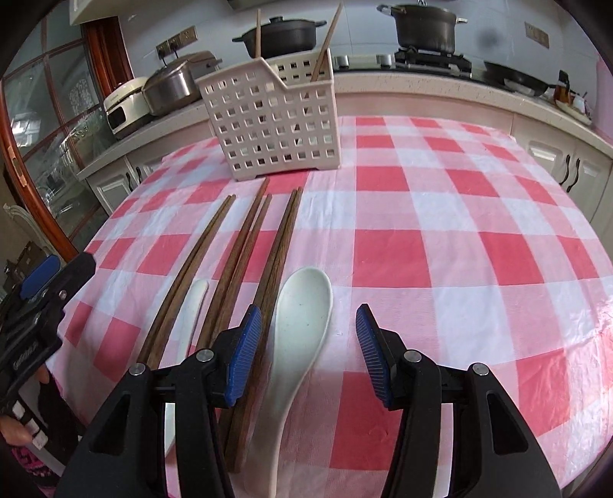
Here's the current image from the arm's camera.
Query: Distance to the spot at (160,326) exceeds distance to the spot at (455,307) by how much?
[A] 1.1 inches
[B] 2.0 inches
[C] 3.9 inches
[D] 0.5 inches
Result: A
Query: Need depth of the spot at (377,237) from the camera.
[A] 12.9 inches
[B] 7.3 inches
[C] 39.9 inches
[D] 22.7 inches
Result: B
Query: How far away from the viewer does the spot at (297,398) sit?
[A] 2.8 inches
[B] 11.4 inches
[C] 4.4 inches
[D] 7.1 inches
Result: C
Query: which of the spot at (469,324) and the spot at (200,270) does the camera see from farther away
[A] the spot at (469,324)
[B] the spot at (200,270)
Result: B
